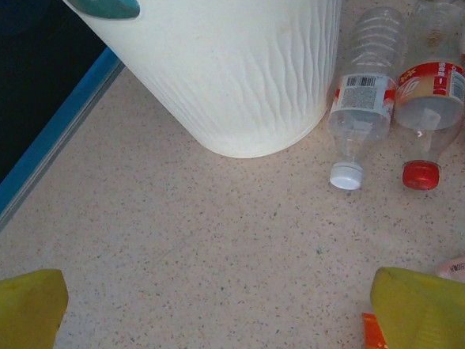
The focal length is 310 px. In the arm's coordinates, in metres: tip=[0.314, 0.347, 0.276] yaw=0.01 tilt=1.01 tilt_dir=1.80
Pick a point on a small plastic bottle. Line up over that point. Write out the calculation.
Small plastic bottle: at (362, 108)
Where the gripper would land: (301, 325)
Offset right in the picture ≈ 0.096 m
Offset up in the picture ≈ 0.197 m
Picture right, in the arm's axes = (cos(yaw), sin(yaw)) = (cos(0.01), sin(0.01)) = (1.000, 0.010)
Picture up, in the arm's axes = (-sin(yaw), cos(yaw)) = (-0.010, 1.000)
Move = offset right × picture right + offset up × picture up = 0.096 × (1.000, 0.010) + 0.197 × (-0.010, 1.000) = (0.094, 0.198) m
Target = tip + move = (0.314, 0.347) + (0.094, 0.198) = (0.408, 0.545) m
Length of the move = √(0.094² + 0.198²) = 0.219 m
Lined up before the move (within 0.02 m)? 0.219 ≥ 0.02, so no
